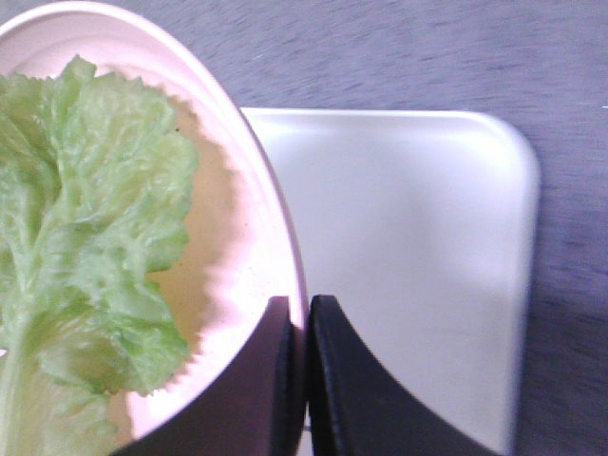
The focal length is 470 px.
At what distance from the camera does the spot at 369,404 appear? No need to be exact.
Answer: roughly 7 centimeters
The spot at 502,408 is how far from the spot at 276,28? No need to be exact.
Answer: roughly 28 centimeters
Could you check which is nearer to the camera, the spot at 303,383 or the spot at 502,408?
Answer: the spot at 303,383
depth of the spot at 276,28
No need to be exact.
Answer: roughly 35 centimeters
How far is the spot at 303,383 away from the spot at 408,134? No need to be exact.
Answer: roughly 19 centimeters
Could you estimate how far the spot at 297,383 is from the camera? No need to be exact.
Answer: roughly 10 centimeters
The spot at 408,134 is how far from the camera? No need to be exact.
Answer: roughly 26 centimeters
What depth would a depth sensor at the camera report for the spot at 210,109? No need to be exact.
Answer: roughly 15 centimeters
